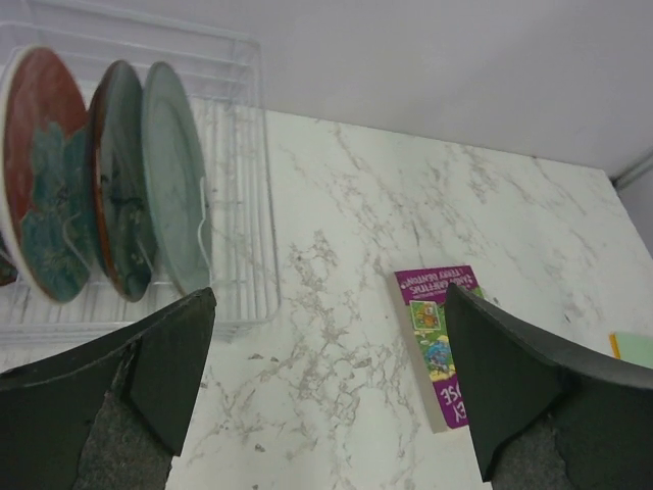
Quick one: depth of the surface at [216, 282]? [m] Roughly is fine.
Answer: Around 0.47 m.
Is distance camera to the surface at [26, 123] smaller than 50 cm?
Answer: Yes.
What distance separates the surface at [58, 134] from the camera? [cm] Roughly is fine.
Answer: Around 38 cm.
